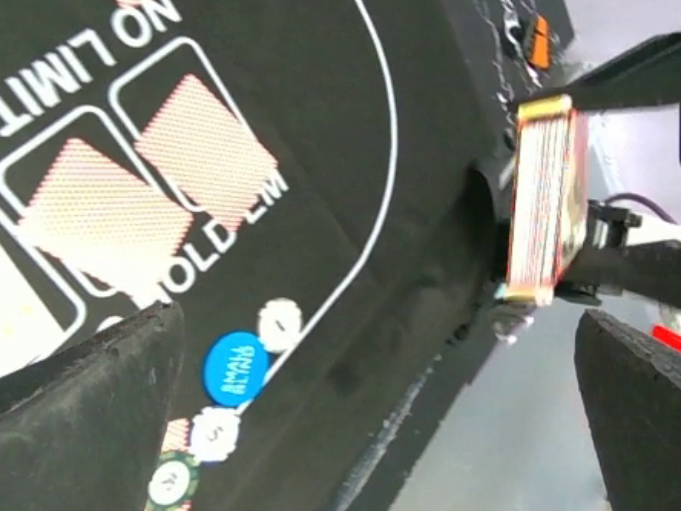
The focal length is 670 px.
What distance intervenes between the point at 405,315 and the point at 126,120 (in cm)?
29.1

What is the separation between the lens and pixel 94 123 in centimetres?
38.5

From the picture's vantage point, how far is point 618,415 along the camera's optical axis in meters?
0.119

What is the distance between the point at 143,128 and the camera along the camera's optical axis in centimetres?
40.5

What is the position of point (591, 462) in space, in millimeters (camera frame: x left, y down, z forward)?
(-332, 274, 858)

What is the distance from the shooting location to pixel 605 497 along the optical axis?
35.14 inches

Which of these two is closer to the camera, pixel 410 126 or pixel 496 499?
pixel 410 126

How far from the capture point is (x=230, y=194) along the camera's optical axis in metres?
0.450

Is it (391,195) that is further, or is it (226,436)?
(391,195)

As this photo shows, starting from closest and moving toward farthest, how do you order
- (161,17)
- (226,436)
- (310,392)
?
(161,17), (226,436), (310,392)

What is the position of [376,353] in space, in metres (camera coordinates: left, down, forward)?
(-0.031, 0.082, 0.558)

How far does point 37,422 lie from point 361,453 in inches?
19.15

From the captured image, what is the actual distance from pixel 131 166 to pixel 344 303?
0.202 metres

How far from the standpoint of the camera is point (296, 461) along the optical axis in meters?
0.505

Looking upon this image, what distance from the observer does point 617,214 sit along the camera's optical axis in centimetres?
55.2

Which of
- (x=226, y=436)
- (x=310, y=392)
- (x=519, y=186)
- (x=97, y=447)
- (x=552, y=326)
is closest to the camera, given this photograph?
(x=97, y=447)

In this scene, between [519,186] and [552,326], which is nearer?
[519,186]

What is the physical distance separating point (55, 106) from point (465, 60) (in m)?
0.386

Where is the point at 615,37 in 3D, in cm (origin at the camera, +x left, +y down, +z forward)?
(-32.1, -25.4, 74.4)

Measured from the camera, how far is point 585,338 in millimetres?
143

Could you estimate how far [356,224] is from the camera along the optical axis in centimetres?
53.4

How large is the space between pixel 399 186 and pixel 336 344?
0.477 feet

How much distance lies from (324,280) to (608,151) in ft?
1.682
